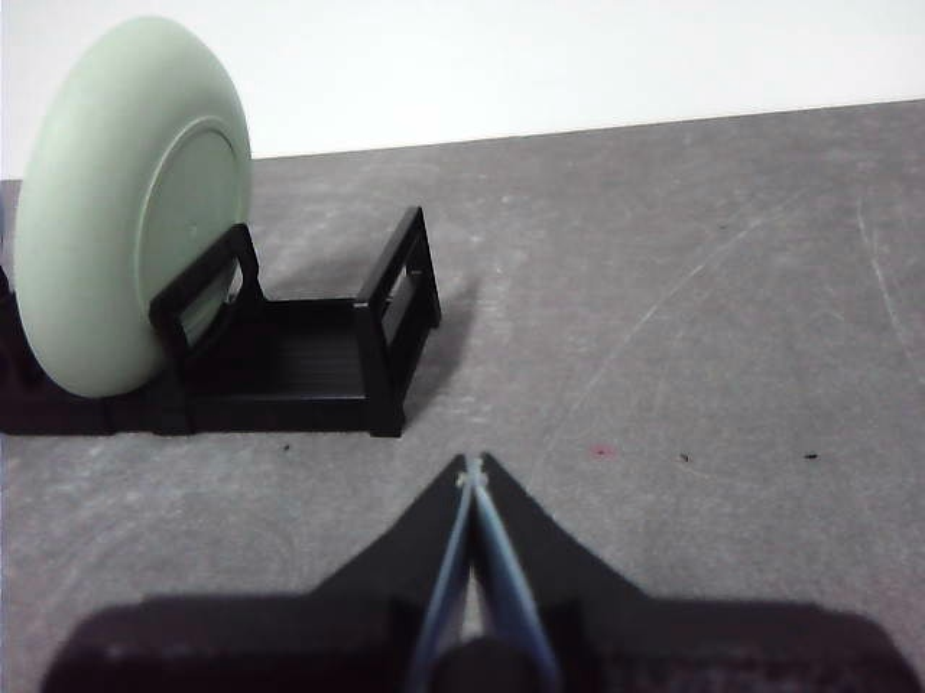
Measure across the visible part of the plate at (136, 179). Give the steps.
True size ~ 17.1 cm
Edge pixels: (37, 358), (210, 52)
Apparent size = sqrt((210 - 37)**2 + (358 - 52)**2) = 352 px
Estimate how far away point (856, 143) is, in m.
0.596
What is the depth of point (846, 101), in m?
0.704
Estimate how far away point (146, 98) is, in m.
0.282
